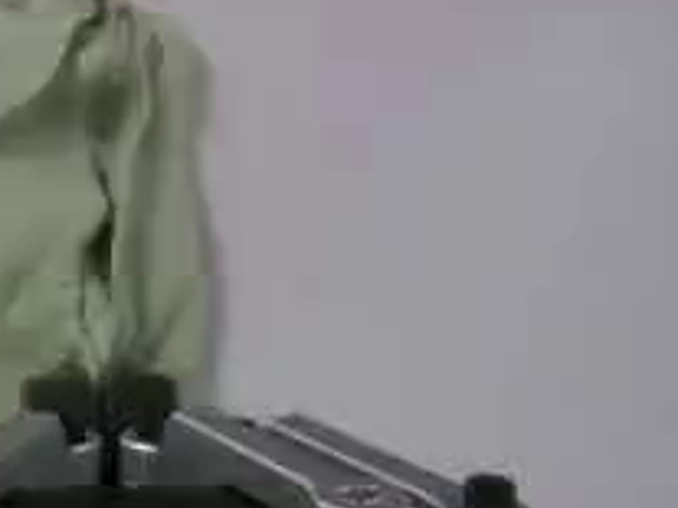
is the spot at (499,430) further away than 0.6m from cam

no

What is the distance between the camera and the spot at (352,404) in m? Reply in plain English.

About 0.246m from the camera.

Tell me which of the spot at (217,365) and the spot at (673,322) sits nearer to the lens. Reply in plain English.

I'd say the spot at (217,365).

Say how far the spot at (659,93) is from the spot at (306,60). Give it in m. Reply in plain English.

Around 0.129m, point to point.

Can you tell how far the spot at (18,322) is from the camera in m? Reply in plain English.

Estimated at 0.243m.

